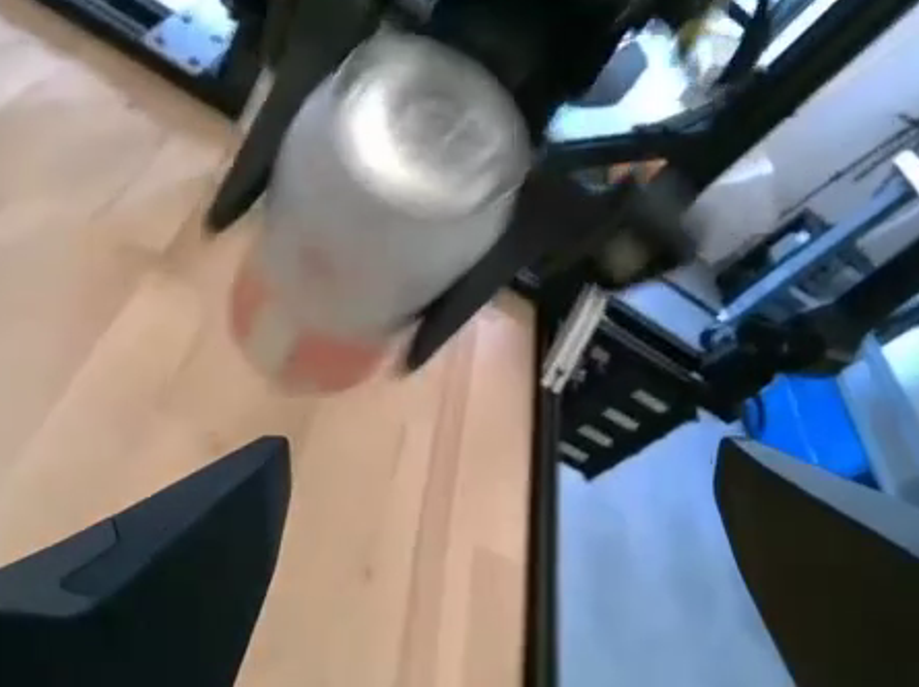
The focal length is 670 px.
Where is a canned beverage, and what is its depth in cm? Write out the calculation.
Position in the image: (401, 164)
Edge pixels: (286, 136), (445, 286)
Span in pixels = √((445 − 286)² + (286 − 136)²) = 219 px
Real span ≈ 5.8 cm
Depth = focal length × real span ÷ span in pixels = 670 × 5.8 ÷ 219 = 17.7 cm
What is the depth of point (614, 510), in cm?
188.3
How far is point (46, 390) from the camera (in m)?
0.368
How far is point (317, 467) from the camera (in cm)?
43.8
